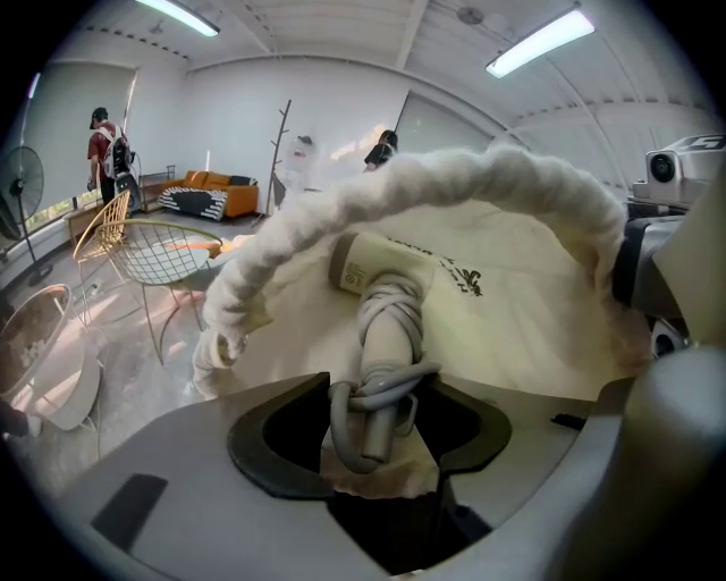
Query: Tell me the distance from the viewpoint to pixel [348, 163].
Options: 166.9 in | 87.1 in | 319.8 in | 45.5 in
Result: 87.1 in
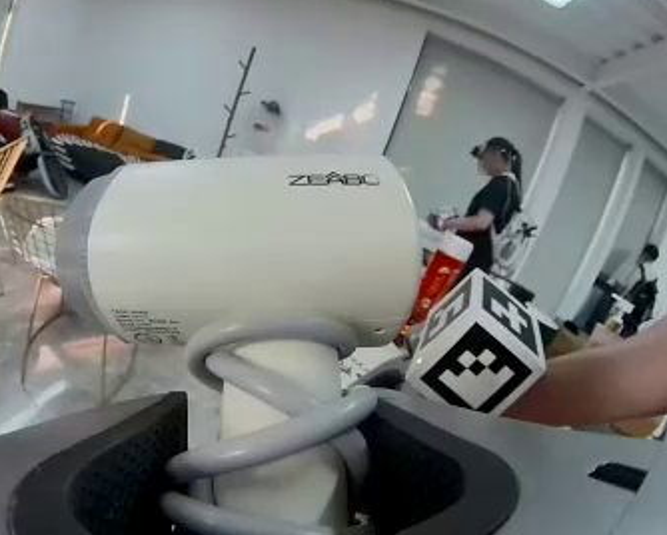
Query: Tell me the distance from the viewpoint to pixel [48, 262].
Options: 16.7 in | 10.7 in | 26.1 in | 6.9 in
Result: 26.1 in
